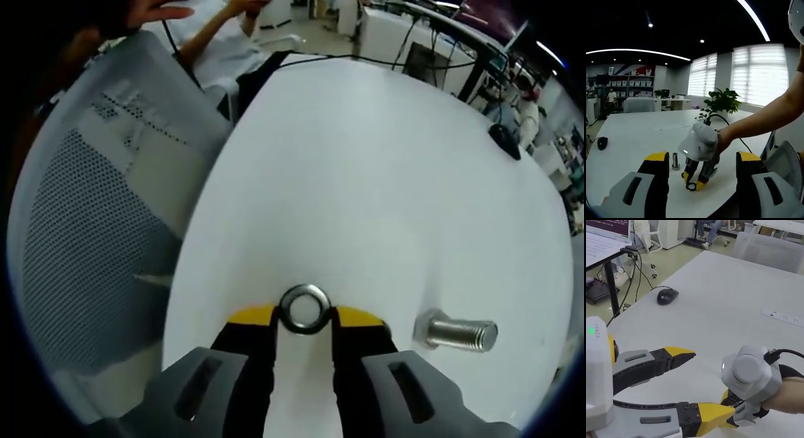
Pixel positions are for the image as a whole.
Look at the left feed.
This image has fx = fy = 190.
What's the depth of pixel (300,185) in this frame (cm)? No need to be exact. 16 cm from the camera.
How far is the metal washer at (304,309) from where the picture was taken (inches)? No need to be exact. Its depth is about 5 in.
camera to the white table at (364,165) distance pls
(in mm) It's about 163 mm away.
